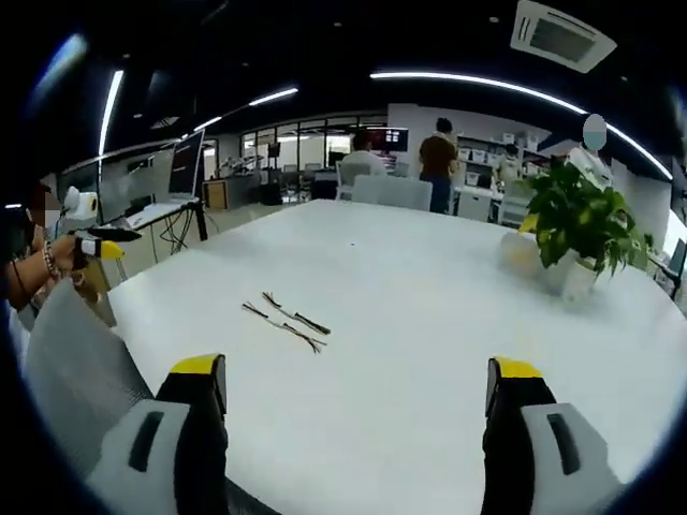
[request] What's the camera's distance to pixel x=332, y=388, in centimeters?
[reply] 23.6
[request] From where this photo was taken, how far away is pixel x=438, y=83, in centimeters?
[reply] 346.0
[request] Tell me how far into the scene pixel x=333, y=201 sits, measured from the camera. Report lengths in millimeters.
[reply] 1247
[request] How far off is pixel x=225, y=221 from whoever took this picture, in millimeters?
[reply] 3596
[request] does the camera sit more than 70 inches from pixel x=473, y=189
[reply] Yes
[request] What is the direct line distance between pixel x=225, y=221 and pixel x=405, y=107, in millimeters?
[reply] 4886
